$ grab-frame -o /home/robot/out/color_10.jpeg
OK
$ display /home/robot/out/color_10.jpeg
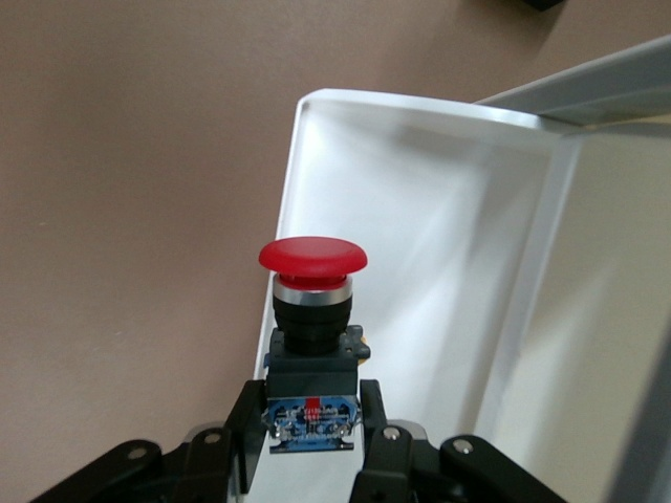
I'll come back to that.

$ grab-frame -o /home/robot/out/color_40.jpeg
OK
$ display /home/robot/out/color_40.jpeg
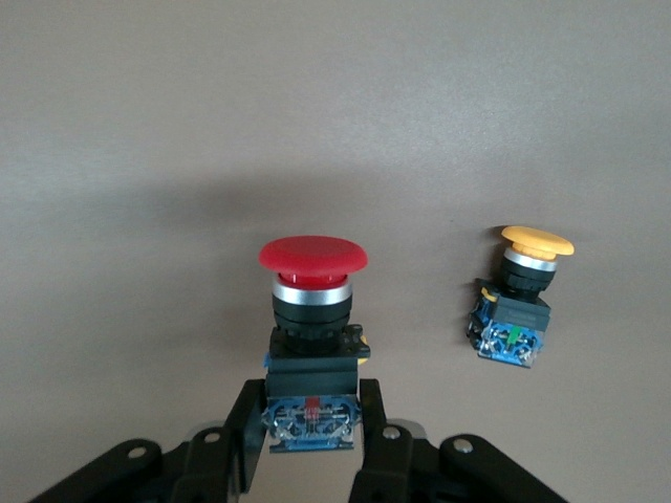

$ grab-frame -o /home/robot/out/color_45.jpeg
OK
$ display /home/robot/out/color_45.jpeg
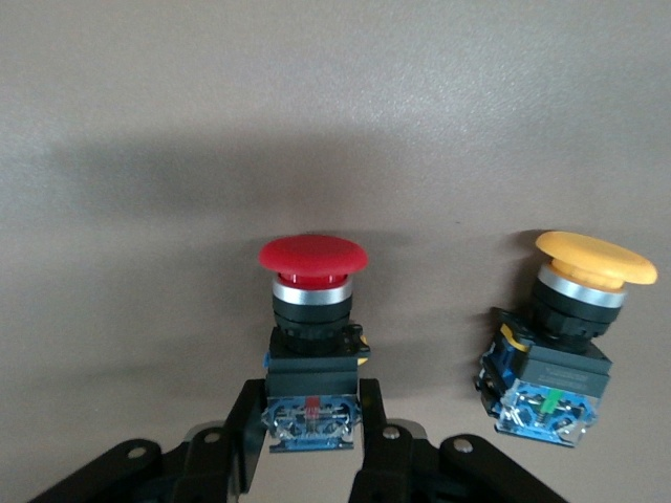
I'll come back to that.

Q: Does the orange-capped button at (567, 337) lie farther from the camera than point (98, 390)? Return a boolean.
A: false
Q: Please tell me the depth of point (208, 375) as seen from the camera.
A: 0.181 metres
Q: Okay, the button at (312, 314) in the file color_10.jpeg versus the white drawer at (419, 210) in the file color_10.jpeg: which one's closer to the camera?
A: the button
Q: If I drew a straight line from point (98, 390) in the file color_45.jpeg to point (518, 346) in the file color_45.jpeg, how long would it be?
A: 0.181 metres
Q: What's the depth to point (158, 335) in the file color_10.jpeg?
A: 0.364 metres
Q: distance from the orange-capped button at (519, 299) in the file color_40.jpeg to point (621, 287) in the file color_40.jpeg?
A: 0.080 metres
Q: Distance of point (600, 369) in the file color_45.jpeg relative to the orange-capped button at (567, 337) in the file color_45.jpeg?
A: 0.018 metres
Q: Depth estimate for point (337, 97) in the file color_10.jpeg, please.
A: 0.179 metres
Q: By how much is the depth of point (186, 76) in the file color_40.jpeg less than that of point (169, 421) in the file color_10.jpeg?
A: 0.155 metres
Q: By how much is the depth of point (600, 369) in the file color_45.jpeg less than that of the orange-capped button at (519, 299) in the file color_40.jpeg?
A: 0.086 metres
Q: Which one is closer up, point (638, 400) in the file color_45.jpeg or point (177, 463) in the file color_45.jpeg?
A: point (177, 463) in the file color_45.jpeg
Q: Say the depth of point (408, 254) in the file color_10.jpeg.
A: 0.222 metres
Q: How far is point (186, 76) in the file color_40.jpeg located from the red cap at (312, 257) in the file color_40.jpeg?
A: 0.157 metres
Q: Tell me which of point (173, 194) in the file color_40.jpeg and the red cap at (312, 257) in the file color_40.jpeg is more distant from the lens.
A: point (173, 194) in the file color_40.jpeg
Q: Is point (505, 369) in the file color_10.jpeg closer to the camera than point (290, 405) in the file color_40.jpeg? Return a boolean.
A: false
